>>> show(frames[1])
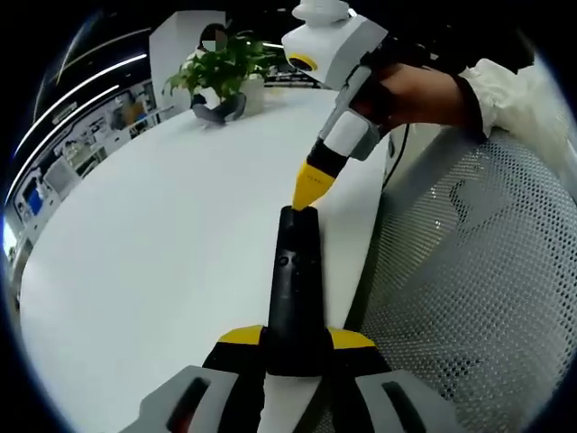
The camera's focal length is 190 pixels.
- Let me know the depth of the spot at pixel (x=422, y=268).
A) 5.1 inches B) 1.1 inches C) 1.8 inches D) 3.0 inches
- A) 5.1 inches
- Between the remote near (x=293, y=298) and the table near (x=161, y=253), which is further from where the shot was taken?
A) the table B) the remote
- A) the table
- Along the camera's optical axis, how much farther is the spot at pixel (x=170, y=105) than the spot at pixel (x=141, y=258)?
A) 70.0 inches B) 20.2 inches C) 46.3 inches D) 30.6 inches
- A) 70.0 inches
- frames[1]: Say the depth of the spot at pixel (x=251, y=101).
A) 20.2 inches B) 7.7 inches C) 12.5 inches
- A) 20.2 inches
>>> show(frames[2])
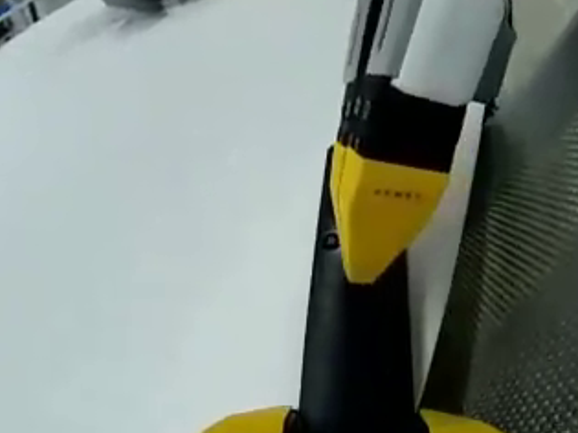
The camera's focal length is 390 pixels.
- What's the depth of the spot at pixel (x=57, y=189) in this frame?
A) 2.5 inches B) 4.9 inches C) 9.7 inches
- C) 9.7 inches
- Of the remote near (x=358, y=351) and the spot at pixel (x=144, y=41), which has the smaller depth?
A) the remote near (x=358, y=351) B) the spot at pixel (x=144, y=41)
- A) the remote near (x=358, y=351)
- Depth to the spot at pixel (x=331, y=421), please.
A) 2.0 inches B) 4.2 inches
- B) 4.2 inches
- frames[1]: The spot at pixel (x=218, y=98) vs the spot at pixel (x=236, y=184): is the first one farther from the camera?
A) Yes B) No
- A) Yes
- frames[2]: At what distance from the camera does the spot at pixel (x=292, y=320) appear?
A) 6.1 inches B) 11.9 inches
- A) 6.1 inches
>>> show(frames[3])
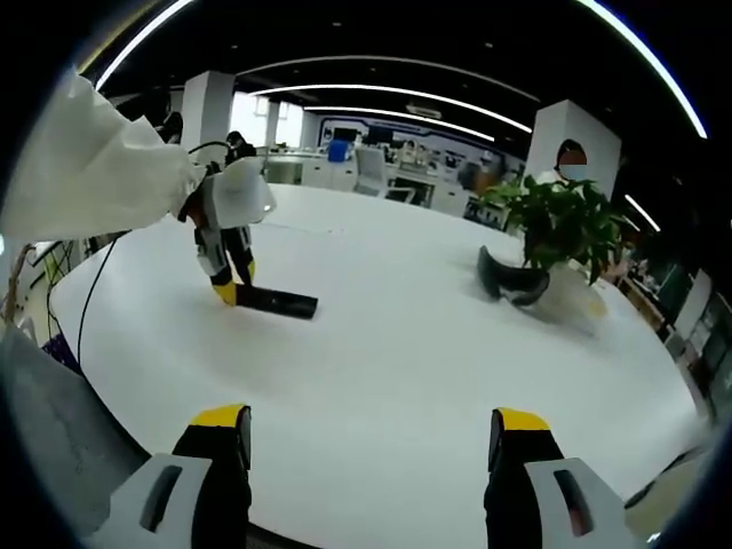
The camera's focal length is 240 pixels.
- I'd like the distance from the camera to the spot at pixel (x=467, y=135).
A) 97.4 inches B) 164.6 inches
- B) 164.6 inches
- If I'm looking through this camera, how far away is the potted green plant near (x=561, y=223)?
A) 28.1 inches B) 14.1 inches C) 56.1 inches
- B) 14.1 inches
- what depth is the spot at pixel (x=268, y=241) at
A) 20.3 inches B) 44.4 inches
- A) 20.3 inches
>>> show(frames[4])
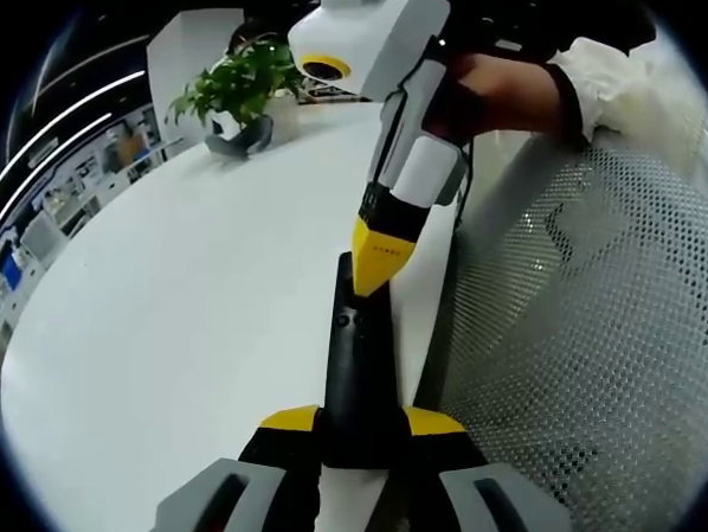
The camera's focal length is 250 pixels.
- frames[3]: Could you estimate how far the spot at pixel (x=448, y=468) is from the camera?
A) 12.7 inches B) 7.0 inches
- B) 7.0 inches
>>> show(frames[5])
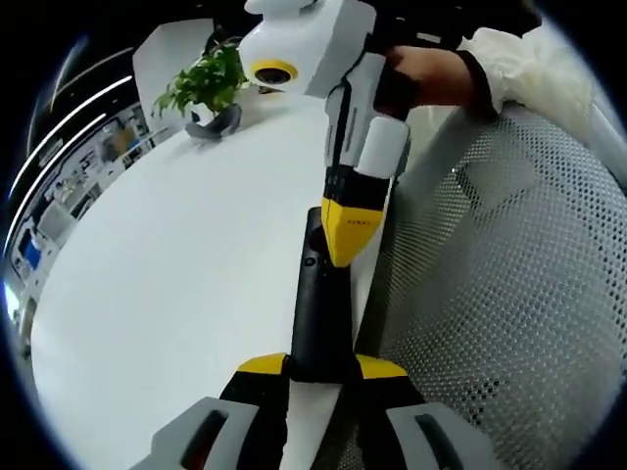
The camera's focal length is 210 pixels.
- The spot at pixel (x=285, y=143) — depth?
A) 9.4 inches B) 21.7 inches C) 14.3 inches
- C) 14.3 inches
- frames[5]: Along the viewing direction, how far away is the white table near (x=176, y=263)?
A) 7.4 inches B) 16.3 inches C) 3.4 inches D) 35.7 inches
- A) 7.4 inches
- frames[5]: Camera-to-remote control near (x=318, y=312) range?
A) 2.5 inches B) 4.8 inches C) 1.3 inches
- B) 4.8 inches
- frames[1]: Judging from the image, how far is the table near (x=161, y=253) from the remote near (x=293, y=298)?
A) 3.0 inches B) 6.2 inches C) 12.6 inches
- B) 6.2 inches
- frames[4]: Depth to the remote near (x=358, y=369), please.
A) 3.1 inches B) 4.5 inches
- B) 4.5 inches
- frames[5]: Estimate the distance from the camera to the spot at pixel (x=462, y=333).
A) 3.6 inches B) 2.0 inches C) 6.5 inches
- A) 3.6 inches
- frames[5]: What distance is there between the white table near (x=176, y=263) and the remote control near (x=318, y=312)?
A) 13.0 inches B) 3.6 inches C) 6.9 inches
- C) 6.9 inches
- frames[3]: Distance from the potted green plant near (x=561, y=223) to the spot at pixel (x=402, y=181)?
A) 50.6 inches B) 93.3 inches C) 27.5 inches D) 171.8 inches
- B) 93.3 inches
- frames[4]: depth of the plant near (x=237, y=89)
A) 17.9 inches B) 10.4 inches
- A) 17.9 inches
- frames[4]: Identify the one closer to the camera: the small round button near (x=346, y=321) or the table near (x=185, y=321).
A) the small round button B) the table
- A) the small round button
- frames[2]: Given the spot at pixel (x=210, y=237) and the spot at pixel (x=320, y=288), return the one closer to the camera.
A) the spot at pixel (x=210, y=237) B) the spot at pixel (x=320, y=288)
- B) the spot at pixel (x=320, y=288)
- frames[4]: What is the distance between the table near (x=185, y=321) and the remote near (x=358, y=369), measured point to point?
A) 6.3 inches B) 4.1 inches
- A) 6.3 inches
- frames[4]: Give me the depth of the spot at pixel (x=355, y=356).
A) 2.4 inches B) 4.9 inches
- B) 4.9 inches
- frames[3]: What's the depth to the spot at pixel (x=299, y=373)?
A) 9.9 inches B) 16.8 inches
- A) 9.9 inches
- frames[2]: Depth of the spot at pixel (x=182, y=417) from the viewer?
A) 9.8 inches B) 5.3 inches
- B) 5.3 inches
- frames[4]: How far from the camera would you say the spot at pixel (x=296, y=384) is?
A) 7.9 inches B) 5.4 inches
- B) 5.4 inches
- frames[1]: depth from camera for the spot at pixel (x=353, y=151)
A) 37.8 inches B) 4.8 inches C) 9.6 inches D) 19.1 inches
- B) 4.8 inches
